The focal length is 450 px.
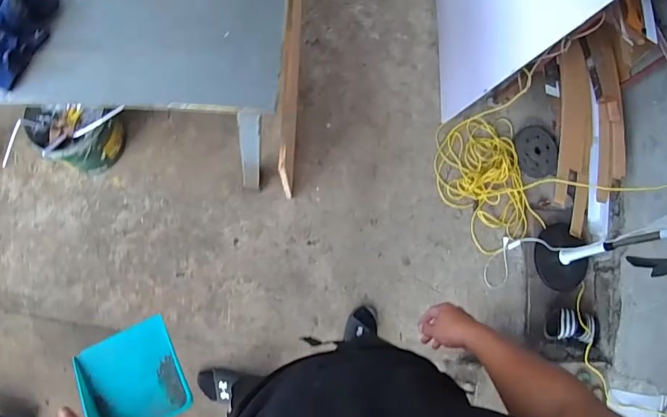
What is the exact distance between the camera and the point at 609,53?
1.485 metres

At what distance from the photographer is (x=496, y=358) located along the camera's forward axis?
22.01 inches

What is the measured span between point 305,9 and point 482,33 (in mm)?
780

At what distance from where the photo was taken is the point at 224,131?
1.617 meters

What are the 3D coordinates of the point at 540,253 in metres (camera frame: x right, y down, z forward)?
(0.862, 0.172, 1.715)

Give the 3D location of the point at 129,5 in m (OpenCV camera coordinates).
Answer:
(-0.446, -0.472, 0.874)

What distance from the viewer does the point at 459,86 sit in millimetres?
1672

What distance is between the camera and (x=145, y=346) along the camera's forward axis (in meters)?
0.882

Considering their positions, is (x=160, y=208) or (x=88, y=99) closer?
(x=88, y=99)

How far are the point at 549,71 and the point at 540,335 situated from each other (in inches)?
39.20

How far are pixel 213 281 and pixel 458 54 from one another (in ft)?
4.175

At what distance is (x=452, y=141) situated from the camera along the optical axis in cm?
176.7

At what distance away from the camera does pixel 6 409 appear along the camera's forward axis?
1191mm

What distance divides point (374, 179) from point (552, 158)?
81.2 centimetres

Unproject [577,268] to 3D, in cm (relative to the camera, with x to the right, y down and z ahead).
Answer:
(104.6, 23.6, 169.9)

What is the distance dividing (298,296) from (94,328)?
743 mm

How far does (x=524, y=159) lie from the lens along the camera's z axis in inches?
70.91

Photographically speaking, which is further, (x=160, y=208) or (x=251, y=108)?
(x=160, y=208)

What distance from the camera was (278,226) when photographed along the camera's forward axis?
5.201 feet

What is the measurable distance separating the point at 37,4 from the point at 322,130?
114.1 cm
